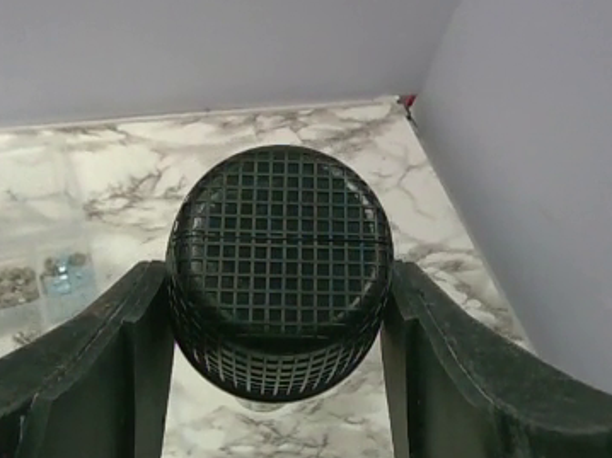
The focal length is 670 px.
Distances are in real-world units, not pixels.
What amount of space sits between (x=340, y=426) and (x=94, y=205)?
31.3 cm

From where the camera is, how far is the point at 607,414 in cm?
6.7

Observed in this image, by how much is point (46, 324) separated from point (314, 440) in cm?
24.4

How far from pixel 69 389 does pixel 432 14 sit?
74.6 cm

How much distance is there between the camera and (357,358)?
0.422 feet

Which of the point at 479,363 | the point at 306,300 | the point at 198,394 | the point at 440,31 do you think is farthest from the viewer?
the point at 440,31

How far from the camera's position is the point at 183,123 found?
0.743 meters

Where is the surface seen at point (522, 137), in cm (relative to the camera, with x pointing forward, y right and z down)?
(68.7, 22.4, -9.5)

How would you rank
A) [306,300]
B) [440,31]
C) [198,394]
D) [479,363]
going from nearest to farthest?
[479,363] < [306,300] < [198,394] < [440,31]

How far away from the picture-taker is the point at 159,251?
641 mm

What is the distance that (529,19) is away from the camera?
65.3cm

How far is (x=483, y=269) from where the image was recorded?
71.4 centimetres

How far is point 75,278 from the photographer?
59.4 cm

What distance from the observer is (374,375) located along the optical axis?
2.016ft

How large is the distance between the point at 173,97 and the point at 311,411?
37.2 centimetres

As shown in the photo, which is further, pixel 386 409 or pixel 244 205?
pixel 386 409

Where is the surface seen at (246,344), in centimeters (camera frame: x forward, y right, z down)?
(11.7, -1.0, 2.0)

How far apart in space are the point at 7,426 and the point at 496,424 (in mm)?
47

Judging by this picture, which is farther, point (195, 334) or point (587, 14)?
point (587, 14)

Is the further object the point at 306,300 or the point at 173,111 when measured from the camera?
the point at 173,111

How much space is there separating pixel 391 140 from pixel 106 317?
714mm

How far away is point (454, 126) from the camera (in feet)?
2.621

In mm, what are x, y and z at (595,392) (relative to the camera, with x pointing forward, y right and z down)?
(78, 33, 19)
